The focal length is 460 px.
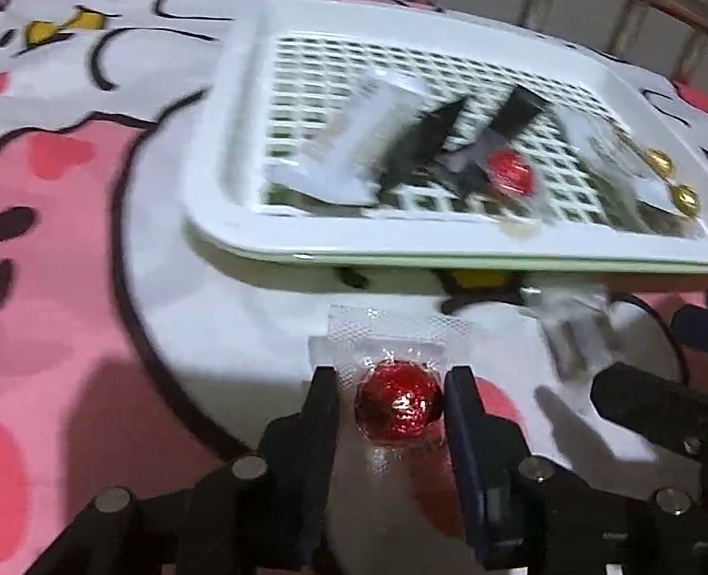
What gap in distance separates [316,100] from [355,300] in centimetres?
12.8

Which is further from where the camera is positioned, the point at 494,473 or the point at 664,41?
the point at 664,41

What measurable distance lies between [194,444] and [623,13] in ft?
2.07

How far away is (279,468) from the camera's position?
0.09m

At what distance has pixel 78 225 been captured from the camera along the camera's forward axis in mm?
161

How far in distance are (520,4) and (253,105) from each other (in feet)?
1.29

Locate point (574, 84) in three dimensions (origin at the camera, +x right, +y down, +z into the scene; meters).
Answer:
(0.190, -0.176, 0.341)

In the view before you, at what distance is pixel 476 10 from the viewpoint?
43.5 cm

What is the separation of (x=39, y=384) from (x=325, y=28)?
11.57 inches

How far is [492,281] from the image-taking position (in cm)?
18.9

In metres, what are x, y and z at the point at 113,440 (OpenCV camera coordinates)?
(-0.071, 0.046, 0.118)

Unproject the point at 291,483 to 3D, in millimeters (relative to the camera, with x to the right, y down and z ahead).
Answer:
(-12, 37, 81)

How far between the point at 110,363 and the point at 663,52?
0.70 metres

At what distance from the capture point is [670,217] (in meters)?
0.19

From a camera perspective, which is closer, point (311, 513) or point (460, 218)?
point (311, 513)

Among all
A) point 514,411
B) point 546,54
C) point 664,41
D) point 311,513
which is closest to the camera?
point 311,513

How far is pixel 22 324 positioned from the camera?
129 millimetres

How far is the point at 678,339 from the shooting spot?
0.548 feet

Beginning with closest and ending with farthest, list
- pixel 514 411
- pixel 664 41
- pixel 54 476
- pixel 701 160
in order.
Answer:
pixel 54 476, pixel 514 411, pixel 701 160, pixel 664 41

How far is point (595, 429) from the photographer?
0.494 feet

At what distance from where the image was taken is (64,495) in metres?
0.10

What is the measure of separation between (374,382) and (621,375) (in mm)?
73

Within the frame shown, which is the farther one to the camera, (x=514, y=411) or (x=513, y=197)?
(x=513, y=197)
